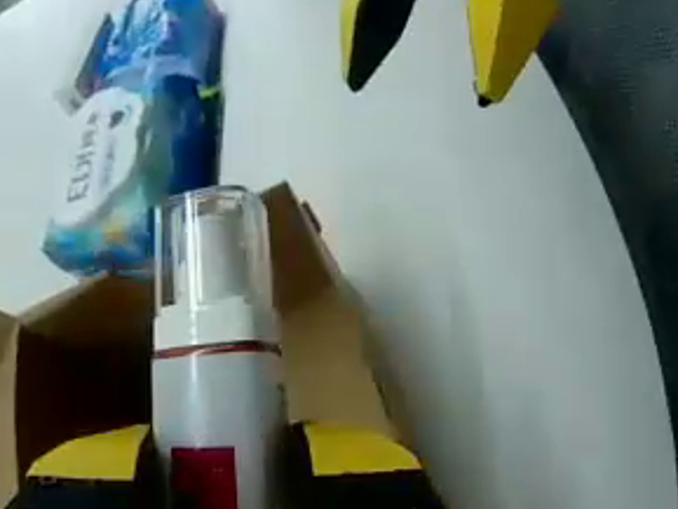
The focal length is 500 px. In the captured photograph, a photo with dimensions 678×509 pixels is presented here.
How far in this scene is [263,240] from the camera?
0.123 meters

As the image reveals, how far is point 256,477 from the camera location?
9.7 centimetres

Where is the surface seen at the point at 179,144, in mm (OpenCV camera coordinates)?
(-107, -75, 319)

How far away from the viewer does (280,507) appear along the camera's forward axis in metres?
0.097

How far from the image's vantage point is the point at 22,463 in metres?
0.171

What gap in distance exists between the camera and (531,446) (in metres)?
0.210

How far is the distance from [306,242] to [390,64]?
0.670 feet

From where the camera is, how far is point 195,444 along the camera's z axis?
0.315 ft

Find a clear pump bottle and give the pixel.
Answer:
[212,303]

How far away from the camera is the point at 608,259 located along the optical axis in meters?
0.242

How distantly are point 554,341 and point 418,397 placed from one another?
0.074m

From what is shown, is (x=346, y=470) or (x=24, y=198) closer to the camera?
(x=346, y=470)

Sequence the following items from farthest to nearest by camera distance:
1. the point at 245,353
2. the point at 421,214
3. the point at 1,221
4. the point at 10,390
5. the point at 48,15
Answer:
1. the point at 48,15
2. the point at 1,221
3. the point at 421,214
4. the point at 10,390
5. the point at 245,353

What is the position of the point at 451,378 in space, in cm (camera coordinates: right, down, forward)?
(5.7, 6.0, 23.7)

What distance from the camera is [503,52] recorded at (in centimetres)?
13.1

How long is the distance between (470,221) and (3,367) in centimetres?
26.6

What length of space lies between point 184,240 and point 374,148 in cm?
22.3

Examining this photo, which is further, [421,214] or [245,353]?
[421,214]
